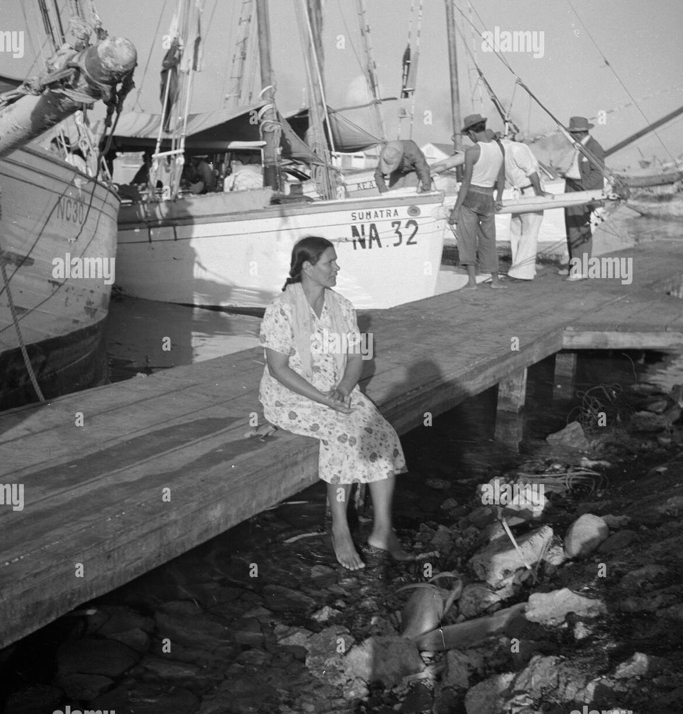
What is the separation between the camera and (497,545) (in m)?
4.60

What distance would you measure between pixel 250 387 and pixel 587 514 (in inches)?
89.8

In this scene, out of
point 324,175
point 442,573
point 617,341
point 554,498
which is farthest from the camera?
point 324,175

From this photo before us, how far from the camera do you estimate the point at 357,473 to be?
4.16 m

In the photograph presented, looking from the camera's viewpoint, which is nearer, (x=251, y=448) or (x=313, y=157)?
(x=251, y=448)

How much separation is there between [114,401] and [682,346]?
556cm

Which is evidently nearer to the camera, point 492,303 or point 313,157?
point 492,303

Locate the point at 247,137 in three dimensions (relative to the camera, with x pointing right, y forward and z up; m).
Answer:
(-1.93, 17.18, 4.50)

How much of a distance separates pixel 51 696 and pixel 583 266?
9.46 metres

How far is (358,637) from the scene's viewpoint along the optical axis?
387cm

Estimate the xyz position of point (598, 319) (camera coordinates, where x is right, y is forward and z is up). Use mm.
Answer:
(2631, 8531, 383)

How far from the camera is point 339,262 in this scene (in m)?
13.9

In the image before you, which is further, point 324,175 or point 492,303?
point 324,175

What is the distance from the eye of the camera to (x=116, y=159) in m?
18.6

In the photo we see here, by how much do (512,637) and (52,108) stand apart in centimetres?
306

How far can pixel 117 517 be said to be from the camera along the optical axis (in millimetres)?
3428

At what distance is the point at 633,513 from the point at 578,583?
112cm

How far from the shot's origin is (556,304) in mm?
9348

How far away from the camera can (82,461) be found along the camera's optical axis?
13.2 ft

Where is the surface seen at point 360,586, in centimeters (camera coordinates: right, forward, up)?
(10, 434, -120)

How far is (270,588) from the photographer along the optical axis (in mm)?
4502

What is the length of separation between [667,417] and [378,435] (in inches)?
173

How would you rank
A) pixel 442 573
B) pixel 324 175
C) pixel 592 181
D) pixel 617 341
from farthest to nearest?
pixel 324 175, pixel 592 181, pixel 617 341, pixel 442 573
